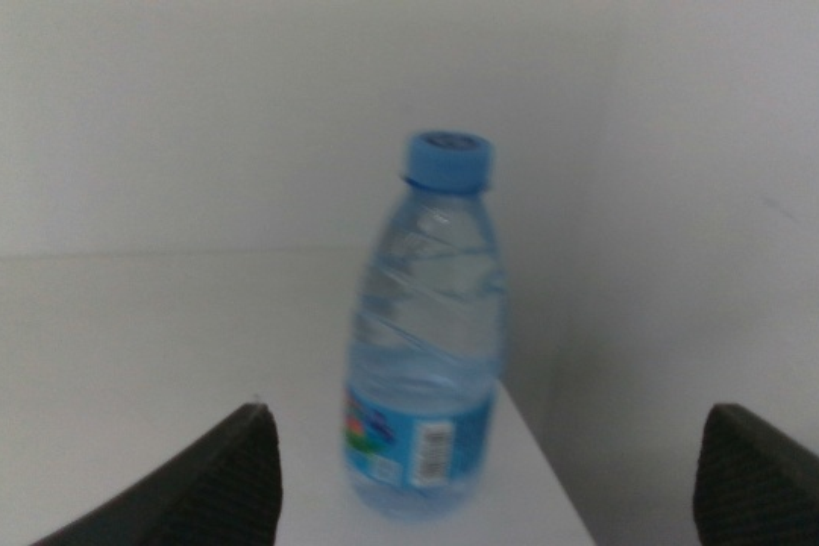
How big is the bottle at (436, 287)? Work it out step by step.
Actual size ≈ 16.0 cm
Edge pixels: (402, 517), (459, 134)
Apparent size = √((459 - 402)² + (517 - 134)²) = 387 px
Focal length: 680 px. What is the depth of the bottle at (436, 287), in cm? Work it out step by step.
Depth = focal length · actual size / apparent size = 680 · 16.0 / 387 = 28.1 cm
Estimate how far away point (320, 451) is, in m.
0.34
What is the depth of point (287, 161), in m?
0.50
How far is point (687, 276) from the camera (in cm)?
45.3
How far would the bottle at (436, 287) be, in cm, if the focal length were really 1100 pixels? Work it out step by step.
Depth = focal length · actual size / apparent size = 1100 · 16.0 / 387 = 45.5 cm
